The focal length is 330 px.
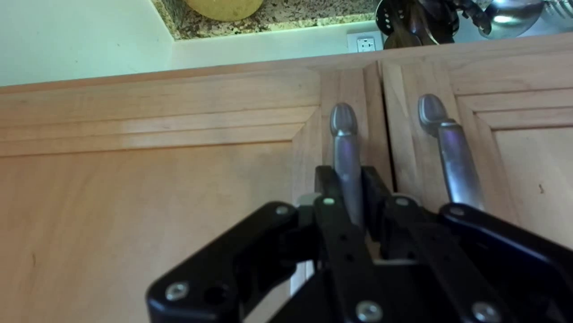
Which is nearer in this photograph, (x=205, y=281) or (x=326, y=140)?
(x=205, y=281)

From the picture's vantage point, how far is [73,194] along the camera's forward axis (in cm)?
22.0

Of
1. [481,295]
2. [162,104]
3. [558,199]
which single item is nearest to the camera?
[481,295]

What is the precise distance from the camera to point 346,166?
164mm

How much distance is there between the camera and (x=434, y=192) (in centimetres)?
17.2

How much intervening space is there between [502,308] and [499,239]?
0.04 m

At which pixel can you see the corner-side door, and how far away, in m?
[157, 216], 0.203 m

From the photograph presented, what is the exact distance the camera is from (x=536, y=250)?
0.323 ft

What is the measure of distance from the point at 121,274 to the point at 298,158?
0.404 ft

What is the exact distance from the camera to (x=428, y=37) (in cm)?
50.6

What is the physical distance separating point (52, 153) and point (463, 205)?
262 mm

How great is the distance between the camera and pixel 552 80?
0.19 m

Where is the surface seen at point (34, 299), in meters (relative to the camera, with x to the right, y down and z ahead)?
(-0.148, 0.080, 0.192)

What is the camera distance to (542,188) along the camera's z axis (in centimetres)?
17.6

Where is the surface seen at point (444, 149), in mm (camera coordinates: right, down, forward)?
(76, -6, 160)

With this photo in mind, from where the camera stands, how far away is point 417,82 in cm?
20.4

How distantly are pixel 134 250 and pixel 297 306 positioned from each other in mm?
149

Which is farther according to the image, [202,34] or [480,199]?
[202,34]
